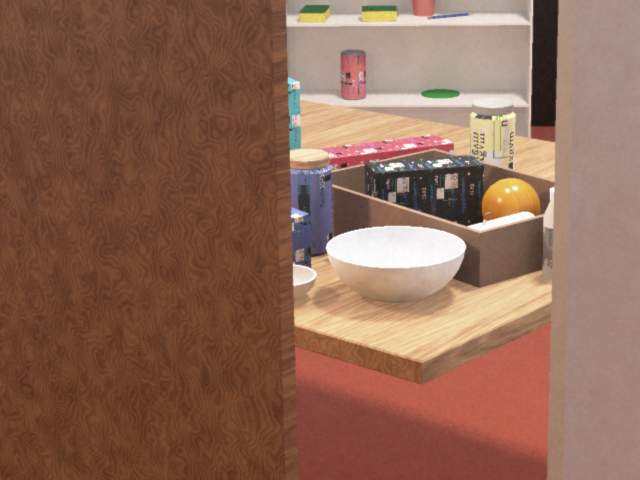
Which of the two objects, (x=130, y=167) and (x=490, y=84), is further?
(x=490, y=84)

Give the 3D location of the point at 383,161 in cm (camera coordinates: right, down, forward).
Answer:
(9.3, -11.5, 232.4)

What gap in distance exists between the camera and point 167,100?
5.417ft

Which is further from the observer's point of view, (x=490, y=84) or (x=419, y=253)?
(x=490, y=84)

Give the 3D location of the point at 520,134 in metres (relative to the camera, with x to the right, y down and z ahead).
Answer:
(0.535, -0.281, 4.243)

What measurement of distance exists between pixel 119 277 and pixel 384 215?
538mm

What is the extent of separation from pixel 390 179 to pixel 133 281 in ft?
2.006

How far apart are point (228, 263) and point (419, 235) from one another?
52.6 cm

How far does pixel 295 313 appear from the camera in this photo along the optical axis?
1.996m

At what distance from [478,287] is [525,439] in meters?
1.080

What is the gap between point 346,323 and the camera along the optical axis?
1.957m

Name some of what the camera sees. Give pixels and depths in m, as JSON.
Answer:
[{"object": "bowl", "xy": [396, 253], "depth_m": 2.125}]

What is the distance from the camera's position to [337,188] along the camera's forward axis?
2279 mm

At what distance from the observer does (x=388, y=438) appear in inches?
122.27

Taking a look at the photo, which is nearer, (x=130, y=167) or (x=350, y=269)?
(x=130, y=167)

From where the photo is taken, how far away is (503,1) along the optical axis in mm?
4143

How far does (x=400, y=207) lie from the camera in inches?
85.66

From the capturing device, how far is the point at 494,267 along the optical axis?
2084 mm
